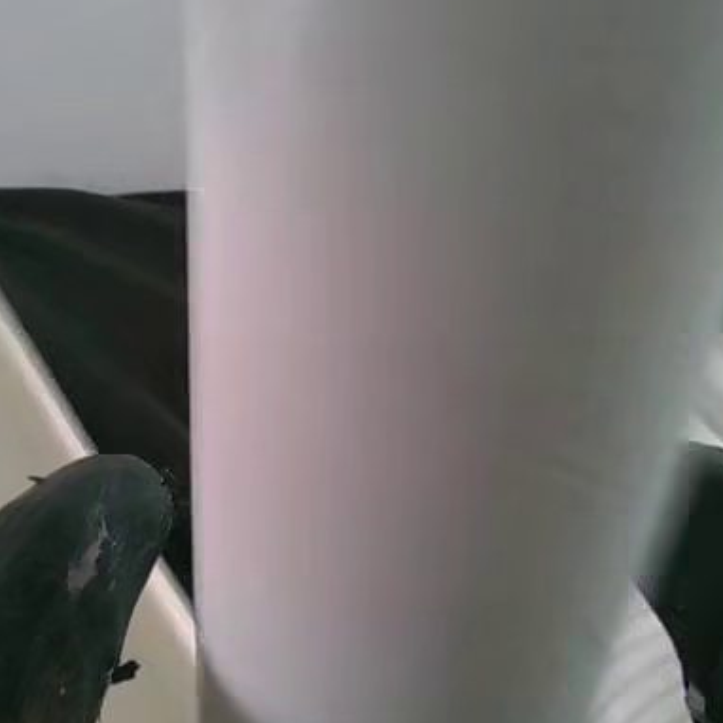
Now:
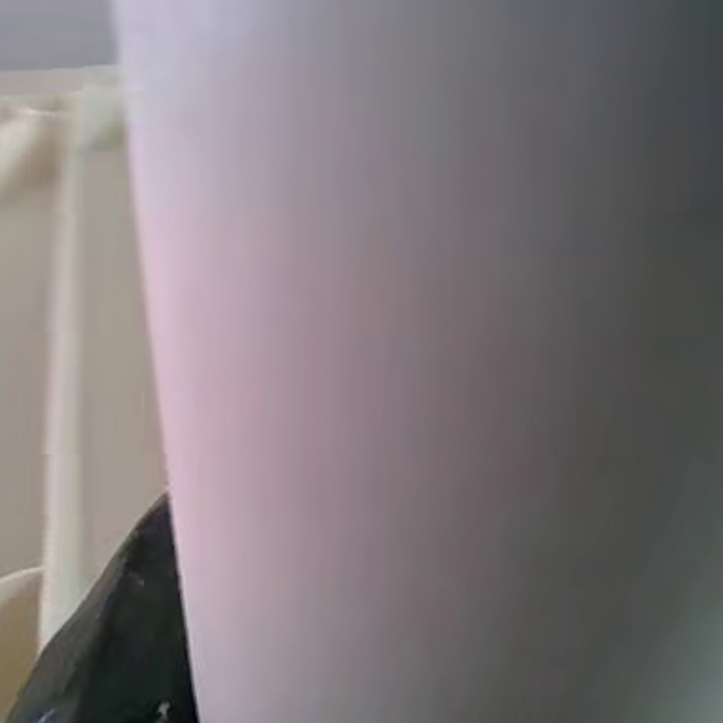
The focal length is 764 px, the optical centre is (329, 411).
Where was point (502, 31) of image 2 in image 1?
out of view
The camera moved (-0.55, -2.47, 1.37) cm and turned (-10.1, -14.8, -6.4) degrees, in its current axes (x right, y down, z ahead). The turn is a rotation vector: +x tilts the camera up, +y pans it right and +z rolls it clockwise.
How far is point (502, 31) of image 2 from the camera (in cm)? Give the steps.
Same point in image 1: out of view, so can't triangulate
Estimated depth: about 3.9 cm
